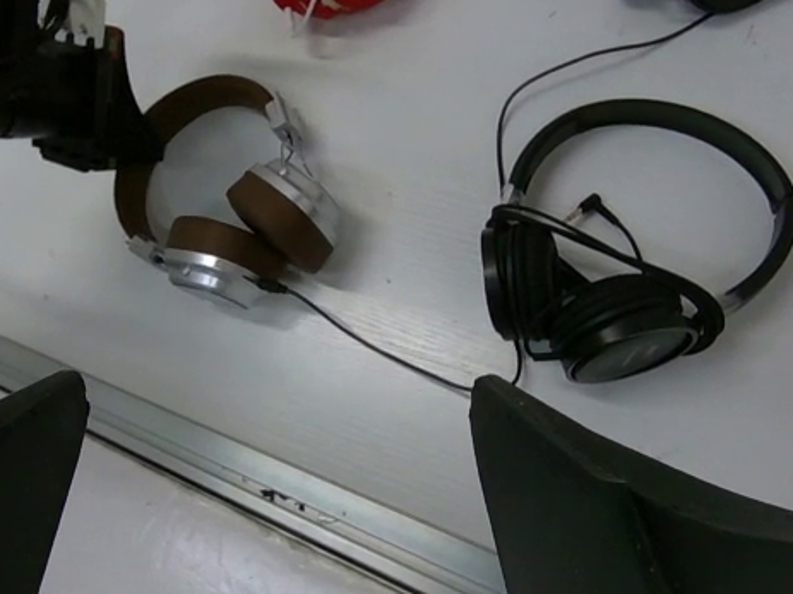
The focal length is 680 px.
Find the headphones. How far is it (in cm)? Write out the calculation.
Pixel: (622, 326)
Edge pixels: (511, 176), (744, 303)
Apparent span = sqrt((744 - 511)**2 + (303 - 176)**2) = 265 px
True span ~ 14.2 cm
Depth = focal length * true span / apparent span = 680 * 14.2 / 265 = 36.4 cm
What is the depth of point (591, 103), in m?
0.422
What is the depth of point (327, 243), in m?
0.435
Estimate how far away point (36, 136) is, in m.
0.437
